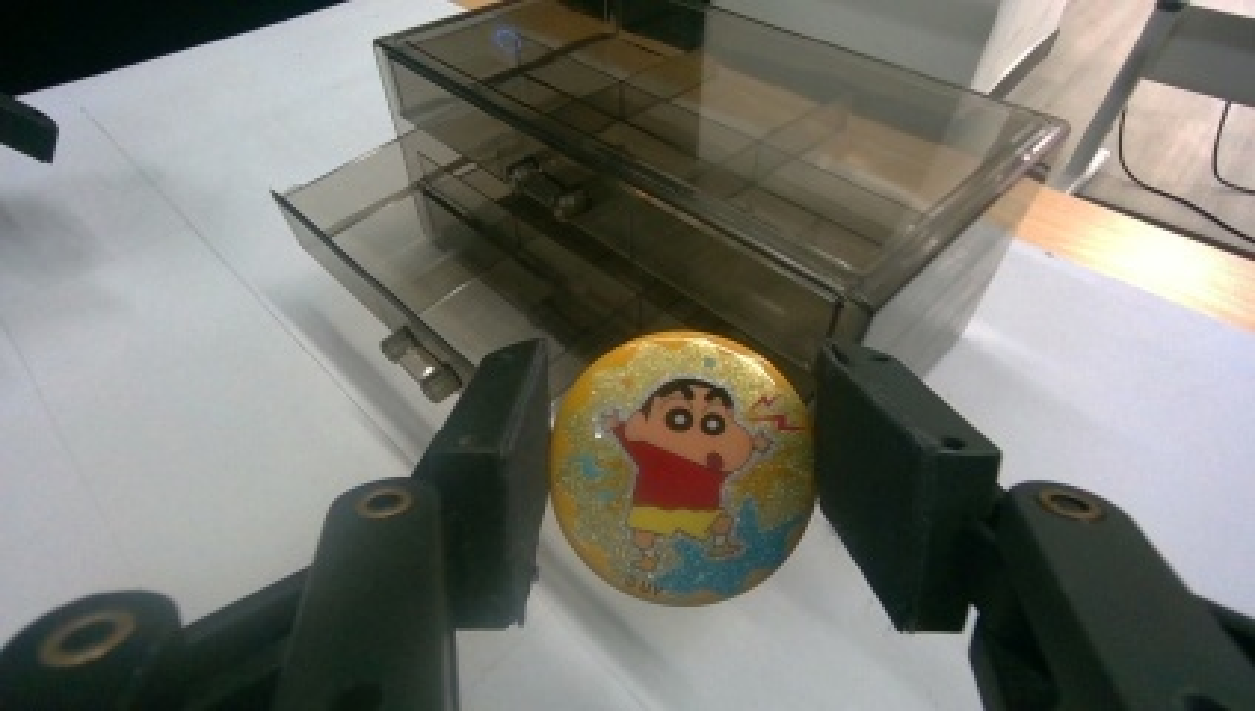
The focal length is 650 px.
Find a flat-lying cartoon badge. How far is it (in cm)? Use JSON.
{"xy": [682, 478], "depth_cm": 8.5}
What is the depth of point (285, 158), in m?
0.398
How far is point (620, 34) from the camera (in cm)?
31.9
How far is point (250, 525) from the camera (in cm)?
23.0
